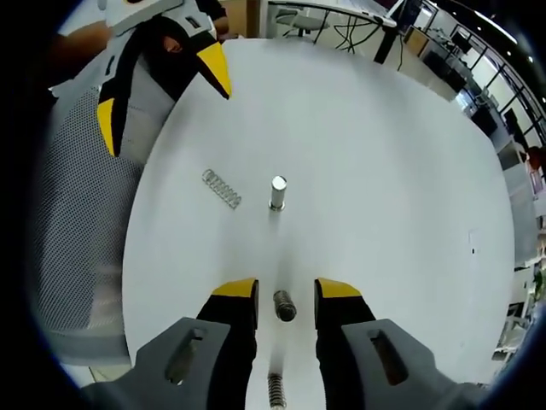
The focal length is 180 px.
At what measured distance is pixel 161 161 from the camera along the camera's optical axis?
0.671ft

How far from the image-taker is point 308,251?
7.23 inches

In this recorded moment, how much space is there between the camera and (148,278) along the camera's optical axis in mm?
158

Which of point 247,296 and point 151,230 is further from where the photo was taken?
point 151,230

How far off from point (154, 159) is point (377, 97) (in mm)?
404

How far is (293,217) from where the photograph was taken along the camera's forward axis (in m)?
0.194

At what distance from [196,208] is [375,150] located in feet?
0.830

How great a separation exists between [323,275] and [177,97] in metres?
0.360

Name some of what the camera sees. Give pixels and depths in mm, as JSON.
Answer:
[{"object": "bare pin", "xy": [277, 192], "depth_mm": 147}]

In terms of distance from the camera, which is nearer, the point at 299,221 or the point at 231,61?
the point at 299,221

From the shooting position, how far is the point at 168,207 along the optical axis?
0.612 ft

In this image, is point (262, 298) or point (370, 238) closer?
point (262, 298)

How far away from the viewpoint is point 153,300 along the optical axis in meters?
0.150

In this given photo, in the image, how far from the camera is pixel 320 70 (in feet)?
0.950

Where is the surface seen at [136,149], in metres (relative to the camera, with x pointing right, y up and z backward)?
(-0.217, 0.080, -0.202)

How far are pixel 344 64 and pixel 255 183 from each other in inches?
14.30

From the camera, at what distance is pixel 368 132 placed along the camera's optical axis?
0.795ft

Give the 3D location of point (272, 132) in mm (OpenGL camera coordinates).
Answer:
(-10, 91, -227)
